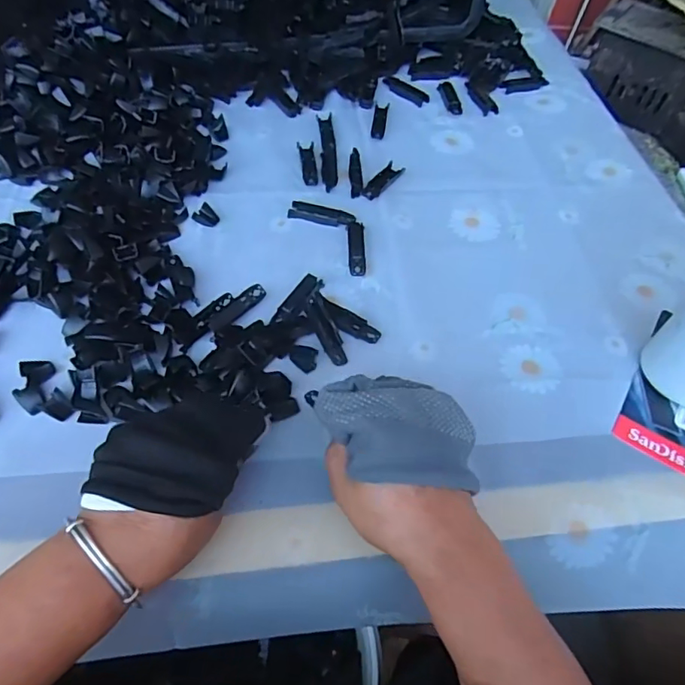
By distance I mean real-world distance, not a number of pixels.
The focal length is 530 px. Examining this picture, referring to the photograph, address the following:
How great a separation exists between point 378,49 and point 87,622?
64.7 cm

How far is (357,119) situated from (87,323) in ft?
1.23

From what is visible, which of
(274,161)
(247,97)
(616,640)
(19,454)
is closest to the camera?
(19,454)

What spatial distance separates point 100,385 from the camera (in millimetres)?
393

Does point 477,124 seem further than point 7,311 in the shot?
Yes

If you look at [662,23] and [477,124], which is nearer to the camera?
[477,124]

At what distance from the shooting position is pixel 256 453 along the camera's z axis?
374 mm

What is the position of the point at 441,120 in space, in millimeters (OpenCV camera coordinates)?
(114, -255, 625)

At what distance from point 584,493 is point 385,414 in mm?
159

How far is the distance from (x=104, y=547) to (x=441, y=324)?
30.4cm

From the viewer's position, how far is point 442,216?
52.9 centimetres

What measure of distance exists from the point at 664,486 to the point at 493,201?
308 millimetres

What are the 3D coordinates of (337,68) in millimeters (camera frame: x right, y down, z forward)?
(-7, -315, 622)

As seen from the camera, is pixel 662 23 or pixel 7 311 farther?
pixel 662 23

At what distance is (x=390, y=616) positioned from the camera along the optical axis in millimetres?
349

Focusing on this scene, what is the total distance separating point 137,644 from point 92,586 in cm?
9.5

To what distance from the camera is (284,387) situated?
1.309 ft

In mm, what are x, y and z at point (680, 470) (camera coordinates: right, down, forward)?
(243, 93, 386)

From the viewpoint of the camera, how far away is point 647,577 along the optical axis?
0.36 meters

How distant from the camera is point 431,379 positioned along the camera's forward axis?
0.42 meters

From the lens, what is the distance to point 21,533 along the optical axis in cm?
33.5

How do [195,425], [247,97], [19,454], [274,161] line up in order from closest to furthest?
[195,425], [19,454], [274,161], [247,97]

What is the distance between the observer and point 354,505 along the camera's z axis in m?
0.31
